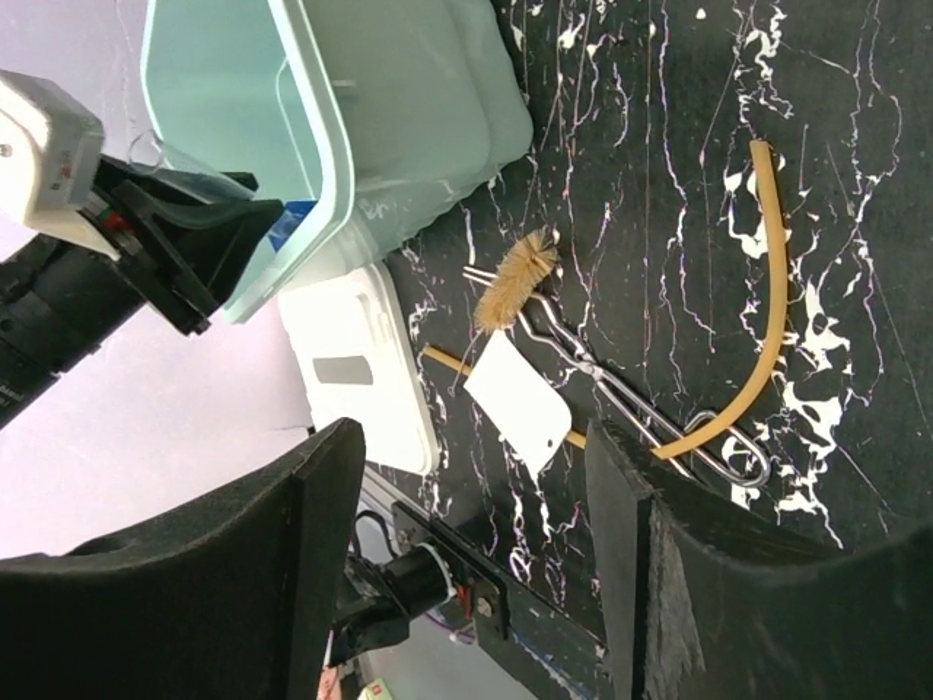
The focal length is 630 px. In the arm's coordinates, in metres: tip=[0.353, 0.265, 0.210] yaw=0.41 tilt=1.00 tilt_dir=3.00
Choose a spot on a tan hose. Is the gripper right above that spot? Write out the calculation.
Tan hose: at (763, 156)
Where the gripper would land: (857, 281)
Error right in the image ~ -0.046 m
Error up in the image ~ 0.045 m
Image right, in the arm's axes = (cos(yaw), sin(yaw)) = (cos(0.41), sin(0.41)) = (0.917, 0.399)
Image up, in the arm's axes = (-sin(yaw), cos(yaw)) = (-0.399, 0.917)
Move = error right * image right + error up * image up = -0.046 * (0.917, 0.399) + 0.045 * (-0.399, 0.917) = (-0.060, 0.023) m
Target = tip + move = (0.353, 0.265) + (-0.060, 0.023) = (0.293, 0.288) m
Distance to move = sqrt((-0.060)**2 + 0.023**2) = 0.064 m
Lined up (within 0.02 m)? 0.064 >= 0.02, so no
